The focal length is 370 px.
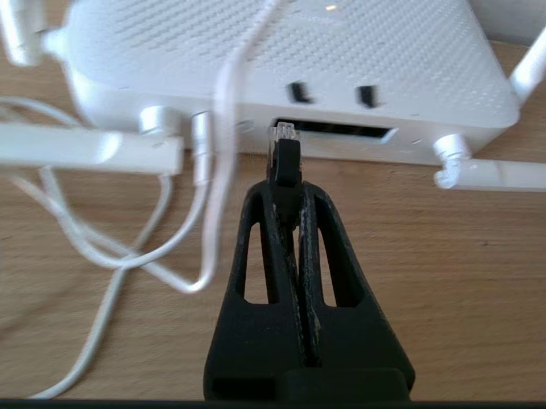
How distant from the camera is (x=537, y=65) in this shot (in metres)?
0.181

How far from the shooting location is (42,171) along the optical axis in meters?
0.130

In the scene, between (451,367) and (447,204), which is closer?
(451,367)

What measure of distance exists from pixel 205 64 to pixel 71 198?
70 mm

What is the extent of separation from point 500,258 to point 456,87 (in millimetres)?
79

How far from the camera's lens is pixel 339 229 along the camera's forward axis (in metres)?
0.103

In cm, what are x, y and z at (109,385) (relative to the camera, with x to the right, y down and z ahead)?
(-5.2, 5.7, 11.3)

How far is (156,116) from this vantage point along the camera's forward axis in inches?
5.11

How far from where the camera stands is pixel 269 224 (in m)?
0.105

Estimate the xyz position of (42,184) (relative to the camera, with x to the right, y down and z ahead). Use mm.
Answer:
(-86, -8, 132)

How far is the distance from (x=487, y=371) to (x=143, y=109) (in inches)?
6.43

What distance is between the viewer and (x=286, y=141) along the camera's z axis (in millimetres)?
122

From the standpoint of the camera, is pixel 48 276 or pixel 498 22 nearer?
pixel 48 276

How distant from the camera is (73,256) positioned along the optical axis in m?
0.127

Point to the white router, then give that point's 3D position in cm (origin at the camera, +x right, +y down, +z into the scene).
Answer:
(282, 63), at (0.3, -5.5, 14.5)

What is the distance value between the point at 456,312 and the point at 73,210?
0.156 m

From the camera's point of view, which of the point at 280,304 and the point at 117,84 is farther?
the point at 117,84

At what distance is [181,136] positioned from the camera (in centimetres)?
14.5
